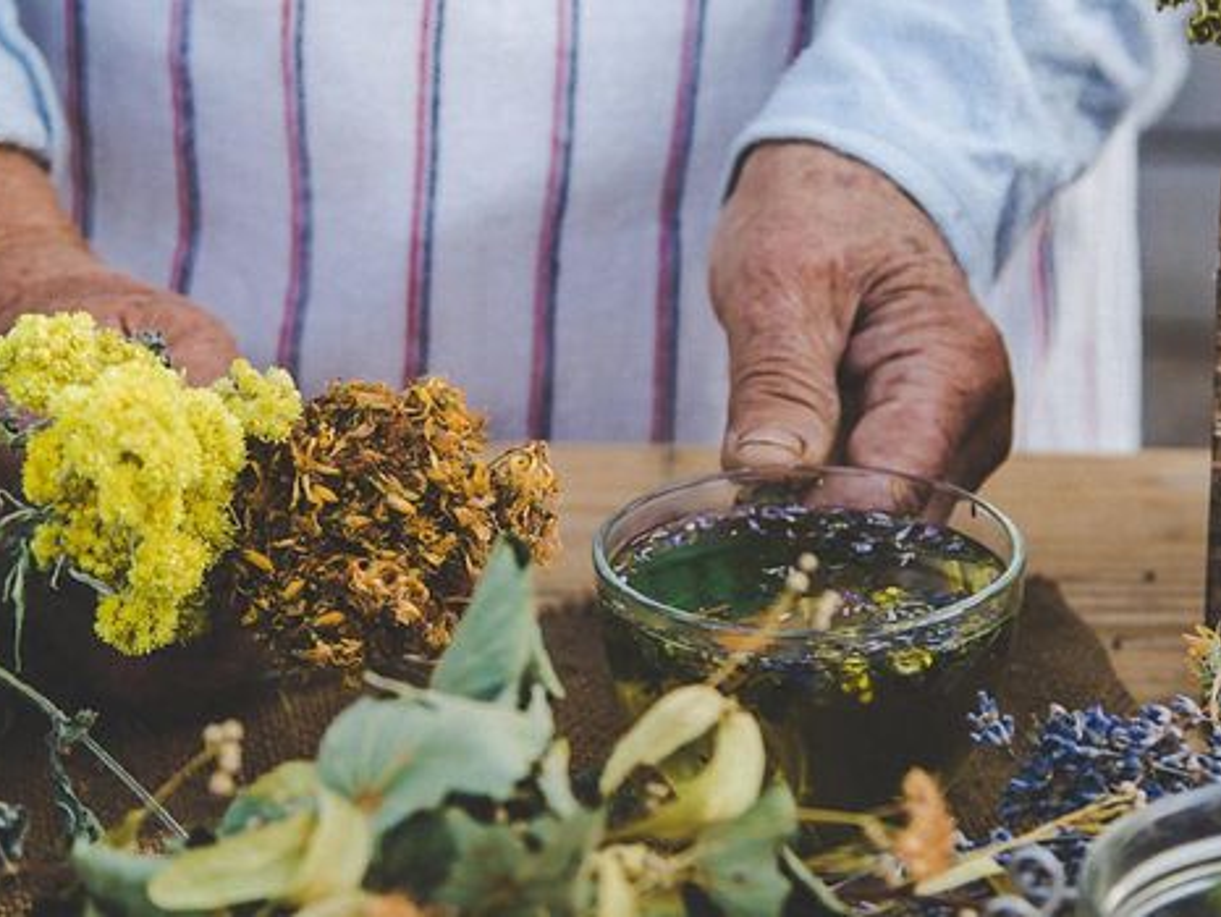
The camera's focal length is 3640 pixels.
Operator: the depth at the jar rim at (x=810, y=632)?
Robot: 90.7cm.
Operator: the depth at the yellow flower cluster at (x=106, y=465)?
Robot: 87.8cm.
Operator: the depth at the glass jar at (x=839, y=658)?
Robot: 92.4cm.
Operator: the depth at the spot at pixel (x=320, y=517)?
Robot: 93.9cm.
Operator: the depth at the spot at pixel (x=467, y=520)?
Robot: 94.0cm.
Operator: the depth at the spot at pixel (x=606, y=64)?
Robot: 134.7cm.
